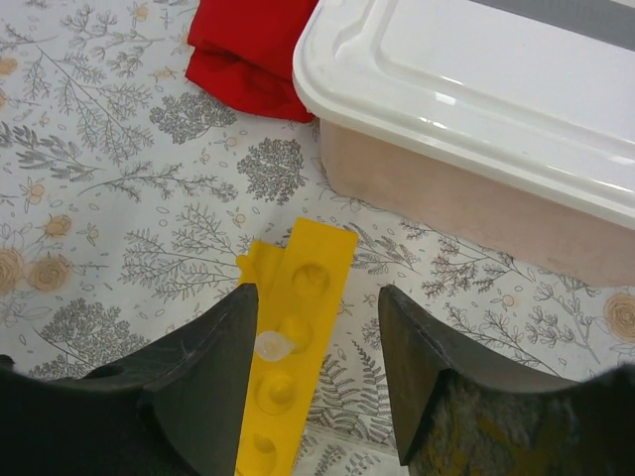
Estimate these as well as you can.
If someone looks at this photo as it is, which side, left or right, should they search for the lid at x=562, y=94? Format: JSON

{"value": "right"}

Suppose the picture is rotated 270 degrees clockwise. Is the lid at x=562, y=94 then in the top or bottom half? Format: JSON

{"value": "top"}

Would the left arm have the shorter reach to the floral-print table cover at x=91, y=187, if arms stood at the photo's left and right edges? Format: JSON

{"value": "yes"}

